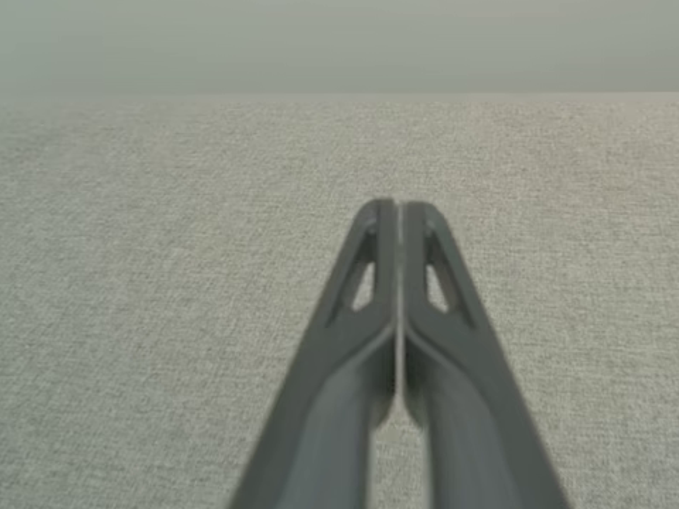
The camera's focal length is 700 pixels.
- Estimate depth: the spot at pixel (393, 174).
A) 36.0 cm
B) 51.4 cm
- A)
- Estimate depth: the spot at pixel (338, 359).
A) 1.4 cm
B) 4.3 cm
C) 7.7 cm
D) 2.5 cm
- C)
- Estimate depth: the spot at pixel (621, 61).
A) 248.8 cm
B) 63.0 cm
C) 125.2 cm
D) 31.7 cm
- B)
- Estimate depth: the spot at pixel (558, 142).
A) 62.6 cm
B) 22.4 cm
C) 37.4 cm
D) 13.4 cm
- C)
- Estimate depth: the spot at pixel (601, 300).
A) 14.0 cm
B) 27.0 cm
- B)
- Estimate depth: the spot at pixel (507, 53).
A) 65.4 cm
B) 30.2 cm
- A)
